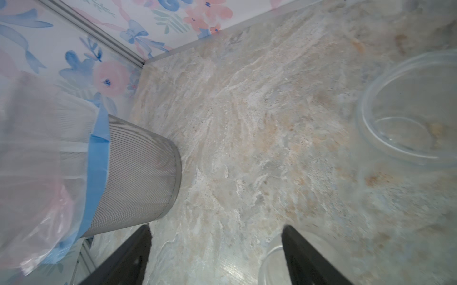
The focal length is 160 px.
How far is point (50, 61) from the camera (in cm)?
51.6
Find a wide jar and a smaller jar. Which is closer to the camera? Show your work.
Wide jar: pixel (408, 111), depth ~ 19.4 cm
Smaller jar: pixel (272, 262), depth ~ 24.1 cm
Compare the depths: 19.4 < 24.1
Closer to the camera: wide jar
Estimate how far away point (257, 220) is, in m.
0.267
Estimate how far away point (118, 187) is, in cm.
27.7
